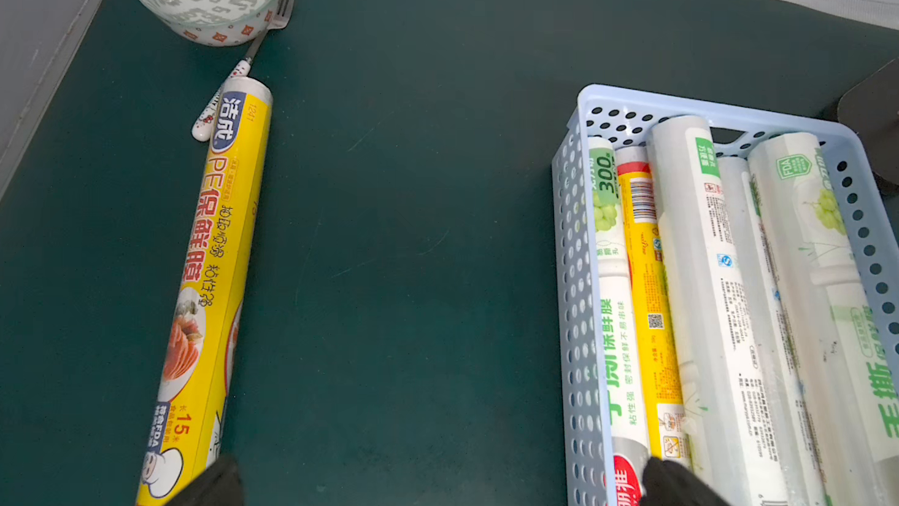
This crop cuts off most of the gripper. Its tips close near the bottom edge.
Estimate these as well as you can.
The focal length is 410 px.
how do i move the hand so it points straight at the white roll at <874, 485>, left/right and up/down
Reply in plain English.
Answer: Translate 10 inches right and 6 inches down.
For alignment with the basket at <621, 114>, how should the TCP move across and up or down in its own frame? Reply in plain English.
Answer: It's 6 inches right and 1 inch up in the gripper's frame.
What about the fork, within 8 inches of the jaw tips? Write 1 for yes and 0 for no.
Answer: 0
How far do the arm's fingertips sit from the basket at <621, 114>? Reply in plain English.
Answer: roughly 13 inches
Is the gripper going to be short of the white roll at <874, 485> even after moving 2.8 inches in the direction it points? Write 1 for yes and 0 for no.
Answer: 1
